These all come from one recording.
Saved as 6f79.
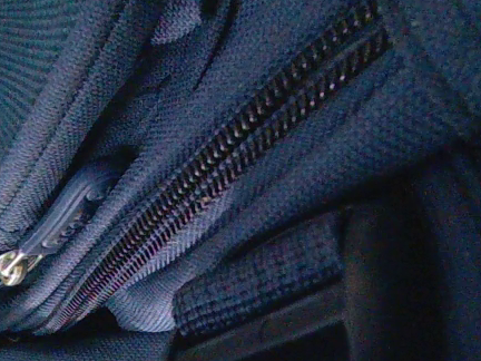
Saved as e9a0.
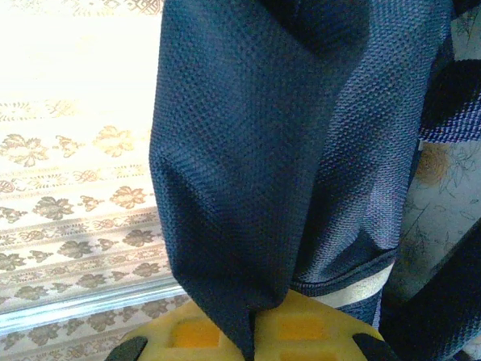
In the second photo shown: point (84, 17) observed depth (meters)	0.395
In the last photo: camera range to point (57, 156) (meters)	0.524
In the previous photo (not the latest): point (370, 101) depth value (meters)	0.061
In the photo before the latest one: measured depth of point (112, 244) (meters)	0.085
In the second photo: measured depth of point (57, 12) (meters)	0.384
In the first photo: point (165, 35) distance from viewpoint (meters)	0.076
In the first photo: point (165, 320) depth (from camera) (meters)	0.090
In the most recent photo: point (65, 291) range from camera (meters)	0.794
